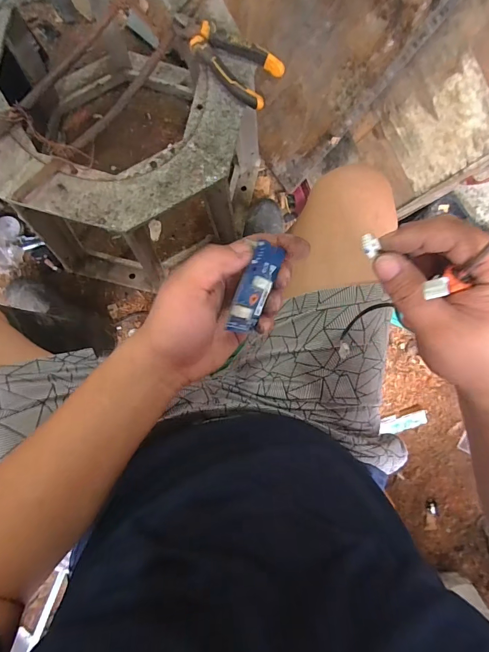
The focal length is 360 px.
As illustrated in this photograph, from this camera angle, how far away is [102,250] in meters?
0.83

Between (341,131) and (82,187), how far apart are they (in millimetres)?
514

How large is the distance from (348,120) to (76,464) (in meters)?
0.73

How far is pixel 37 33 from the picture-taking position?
0.81 metres

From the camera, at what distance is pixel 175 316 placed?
0.752 feet

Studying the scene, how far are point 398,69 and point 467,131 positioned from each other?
0.15 metres

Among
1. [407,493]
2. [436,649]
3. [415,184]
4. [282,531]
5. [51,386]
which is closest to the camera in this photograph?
[436,649]

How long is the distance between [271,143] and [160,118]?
266 mm

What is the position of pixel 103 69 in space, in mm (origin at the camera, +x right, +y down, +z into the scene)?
(-312, -566, 797)

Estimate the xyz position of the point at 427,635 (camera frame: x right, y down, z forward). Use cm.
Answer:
(9.2, 15.6, 18.2)

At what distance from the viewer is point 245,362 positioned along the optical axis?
475 mm

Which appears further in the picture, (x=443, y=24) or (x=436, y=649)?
(x=443, y=24)

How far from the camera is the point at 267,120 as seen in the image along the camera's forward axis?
800 mm

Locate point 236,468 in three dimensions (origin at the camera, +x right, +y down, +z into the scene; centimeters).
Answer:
(-0.7, 12.0, 30.4)

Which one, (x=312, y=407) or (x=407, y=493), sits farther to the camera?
(x=407, y=493)

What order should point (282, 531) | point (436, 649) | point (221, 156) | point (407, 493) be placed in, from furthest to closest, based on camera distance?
1. point (407, 493)
2. point (221, 156)
3. point (282, 531)
4. point (436, 649)

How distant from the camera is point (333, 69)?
0.66m

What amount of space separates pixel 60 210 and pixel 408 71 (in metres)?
0.60

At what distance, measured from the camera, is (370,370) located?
0.40 meters

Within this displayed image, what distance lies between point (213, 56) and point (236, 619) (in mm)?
591

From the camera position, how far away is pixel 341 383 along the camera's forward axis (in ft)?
1.29

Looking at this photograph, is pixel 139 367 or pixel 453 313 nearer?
pixel 453 313

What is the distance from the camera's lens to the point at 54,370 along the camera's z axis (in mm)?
397
